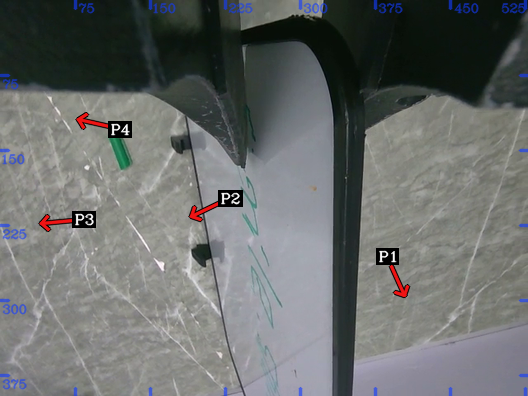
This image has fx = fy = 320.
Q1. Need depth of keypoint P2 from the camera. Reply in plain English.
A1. The range from the camera to keypoint P2 is 0.419m.

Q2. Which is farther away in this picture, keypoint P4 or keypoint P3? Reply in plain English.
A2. Of the pair keypoint P4 and keypoint P3, the one farther out is keypoint P3.

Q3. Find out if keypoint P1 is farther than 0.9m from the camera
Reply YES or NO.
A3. NO

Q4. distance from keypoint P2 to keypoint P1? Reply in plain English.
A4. A straight line from keypoint P2 to keypoint P1 would be 0.325m long.

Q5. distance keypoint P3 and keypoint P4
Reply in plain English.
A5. Taking depth into account, keypoint P3 and keypoint P4 are 0.163m apart.

